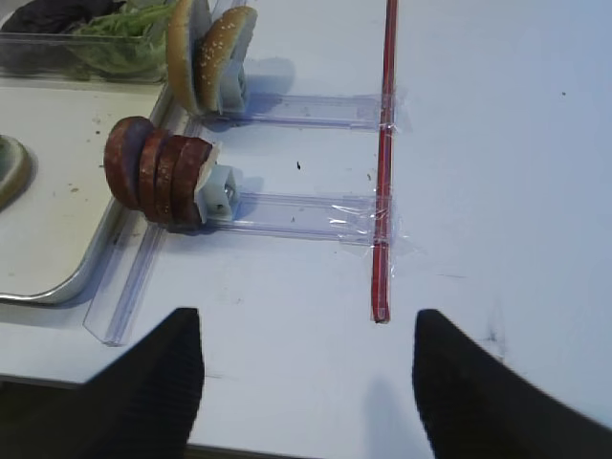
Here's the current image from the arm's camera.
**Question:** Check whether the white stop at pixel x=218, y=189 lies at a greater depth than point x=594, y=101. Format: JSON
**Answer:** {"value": false}

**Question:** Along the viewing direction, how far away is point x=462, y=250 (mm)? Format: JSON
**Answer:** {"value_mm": 326}

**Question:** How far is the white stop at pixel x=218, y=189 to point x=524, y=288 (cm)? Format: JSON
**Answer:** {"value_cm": 21.2}

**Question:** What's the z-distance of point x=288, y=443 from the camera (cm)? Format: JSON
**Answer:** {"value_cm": 26.0}

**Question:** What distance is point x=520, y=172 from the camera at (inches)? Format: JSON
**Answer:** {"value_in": 14.3}

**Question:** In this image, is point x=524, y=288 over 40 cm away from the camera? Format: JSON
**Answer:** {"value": false}

